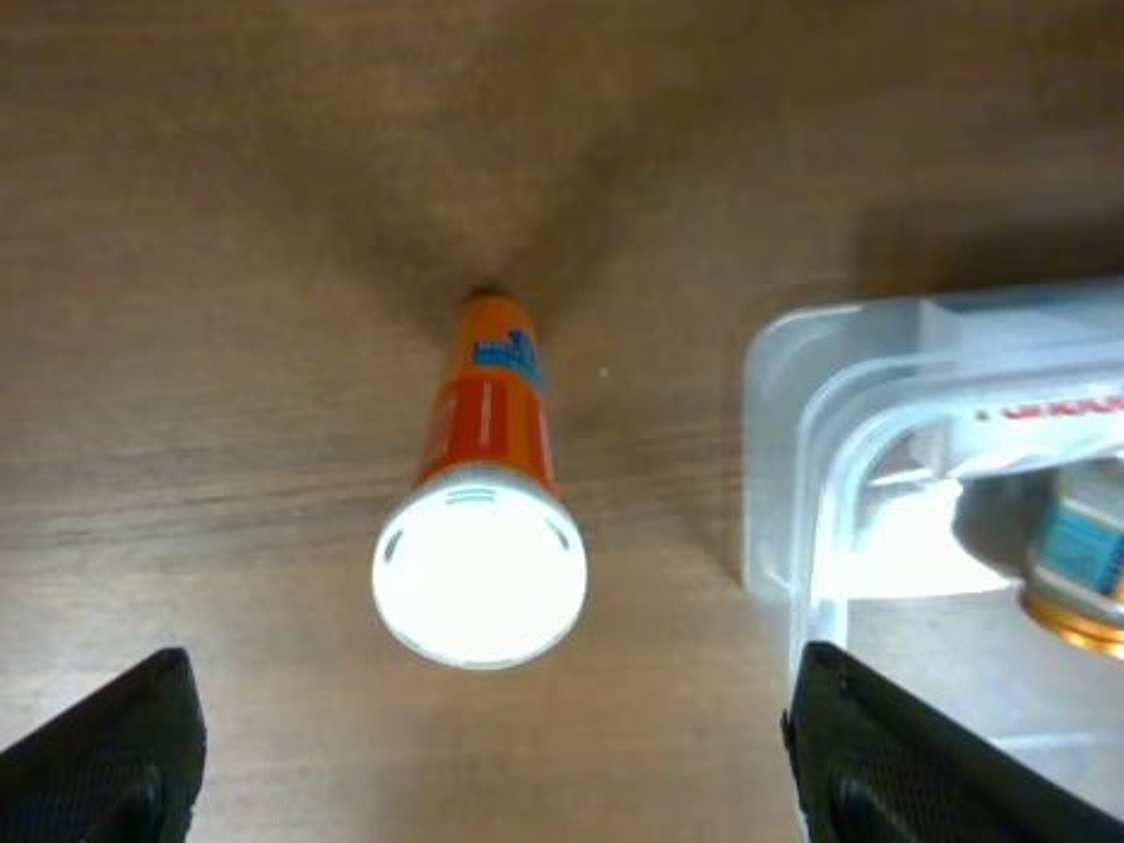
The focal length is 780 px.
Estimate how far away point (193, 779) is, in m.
0.095
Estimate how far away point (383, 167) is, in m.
0.235
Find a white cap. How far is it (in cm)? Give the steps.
Pixel: (482, 555)
Edge pixels: (374, 568), (586, 568)
Apparent size = 586 - 374 = 212 px
Real size: about 3.4 cm
Distance from the camera = focal length * real size / apparent size = 780 * 3.4 / 212 = 12.5 cm
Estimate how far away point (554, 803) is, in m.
0.326
